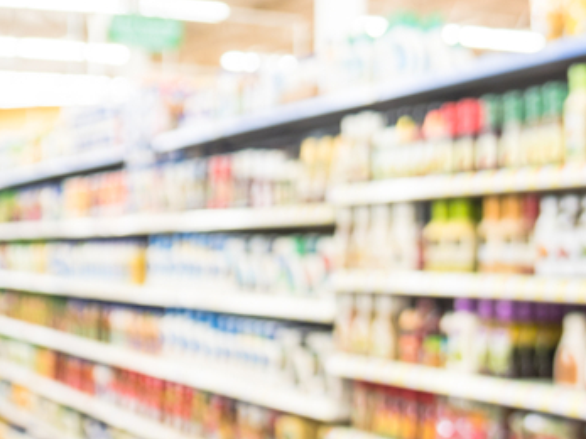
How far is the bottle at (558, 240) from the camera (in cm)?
260.2
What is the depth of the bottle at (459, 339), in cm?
286.5
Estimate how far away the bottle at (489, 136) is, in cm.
279.7
